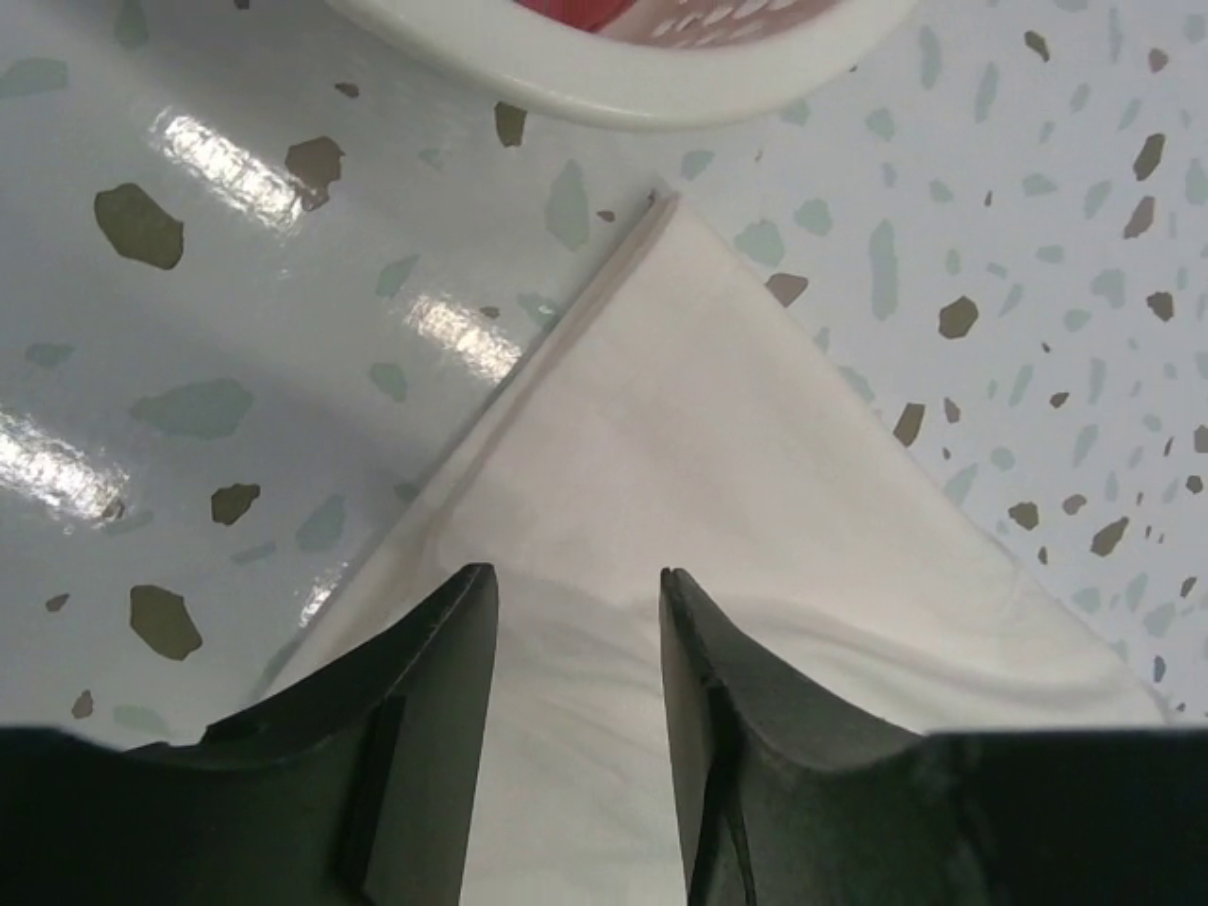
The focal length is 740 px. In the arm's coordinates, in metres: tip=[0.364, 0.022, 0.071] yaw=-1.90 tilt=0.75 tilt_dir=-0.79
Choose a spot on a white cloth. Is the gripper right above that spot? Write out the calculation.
White cloth: pixel (676, 429)
Where the gripper would land: (499, 509)
Error right in the picture ≈ 0.055 m
Error up in the picture ≈ 0.020 m
Picture right, in the arm's axes = (cos(yaw), sin(yaw)) = (cos(-1.90), sin(-1.90)) = (-0.323, -0.946)
Picture up, in the arm's axes = (-sin(yaw), cos(yaw)) = (0.946, -0.323)
Move = error right · picture right + error up · picture up = 0.055 · (-0.323, -0.946) + 0.020 · (0.946, -0.323) = (0.001, -0.058) m
Goal = tip + move = (0.364, 0.022) + (0.001, -0.058) = (0.365, -0.036) m
Length of the move = √(0.001² + (-0.058)²) = 0.058 m
Lined up (within 0.02 m)? 0.058 ≥ 0.02, so no
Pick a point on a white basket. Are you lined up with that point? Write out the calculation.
White basket: pixel (676, 65)
Where the gripper would land: (499, 509)
Error right in the picture ≈ 0.007 m
Error up in the picture ≈ 0.089 m
Picture right, in the arm's axes = (cos(yaw), sin(yaw)) = (cos(-1.90), sin(-1.90)) = (-0.323, -0.946)
Picture up, in the arm's axes = (-sin(yaw), cos(yaw)) = (0.946, -0.323)
Move = error right · picture right + error up · picture up = 0.007 · (-0.323, -0.946) + 0.089 · (0.946, -0.323) = (0.082, -0.035) m
Goal = tip + move = (0.364, 0.022) + (0.082, -0.035) = (0.446, -0.013) m
Length of the move = √(0.082² + (-0.035)²) = 0.089 m
Lined up (within 0.02 m)? 0.089 ≥ 0.02, so no
